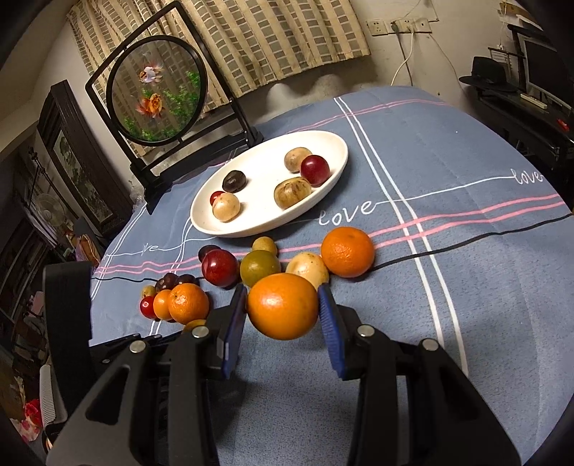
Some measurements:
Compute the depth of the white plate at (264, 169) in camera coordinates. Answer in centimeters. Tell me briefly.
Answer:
In camera coordinates, the white plate at (264, 169) has a depth of 38.1 centimeters.
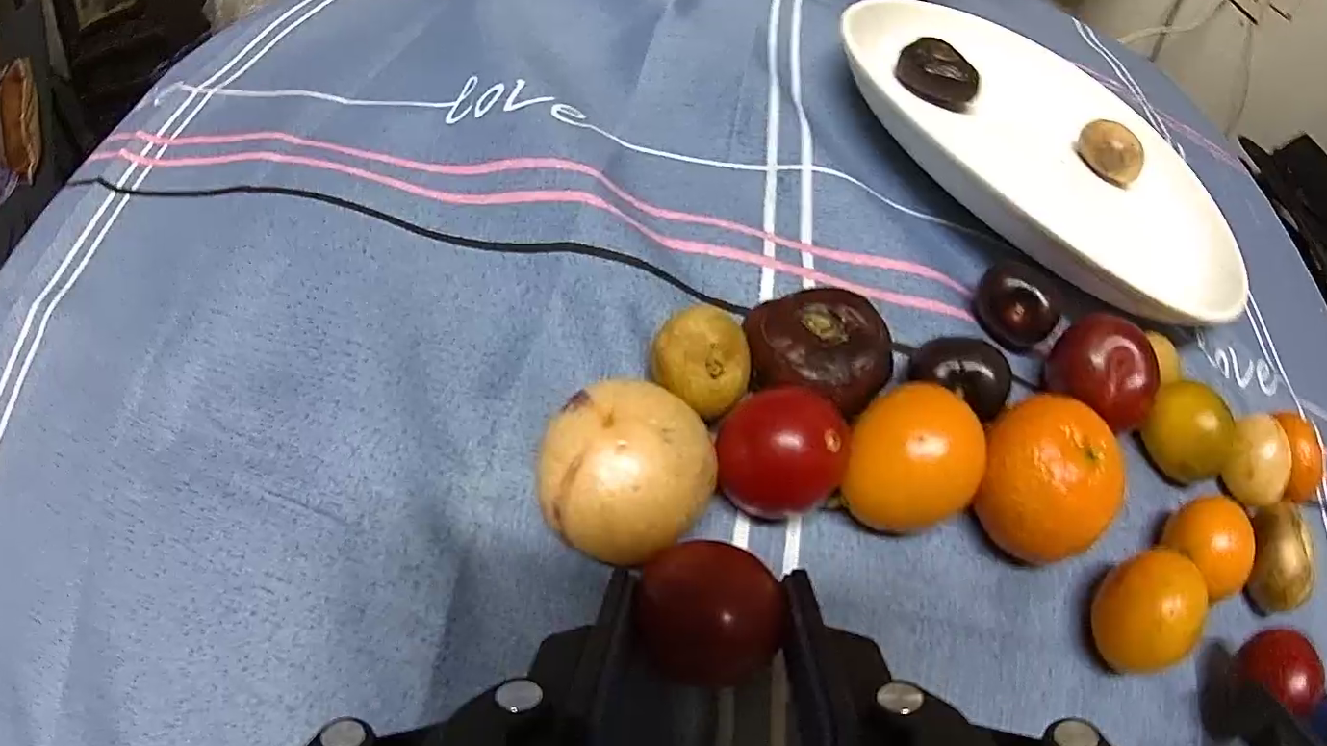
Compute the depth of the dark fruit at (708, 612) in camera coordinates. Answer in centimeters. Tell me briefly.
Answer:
In camera coordinates, the dark fruit at (708, 612) has a depth of 10.5 centimeters.
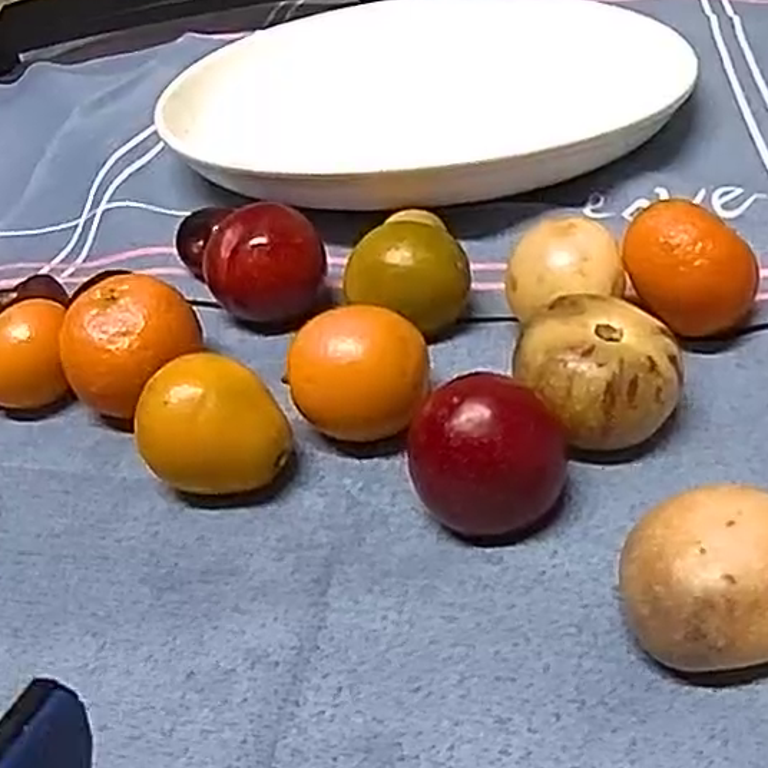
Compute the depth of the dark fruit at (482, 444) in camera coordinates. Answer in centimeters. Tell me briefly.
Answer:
In camera coordinates, the dark fruit at (482, 444) has a depth of 20.0 centimeters.
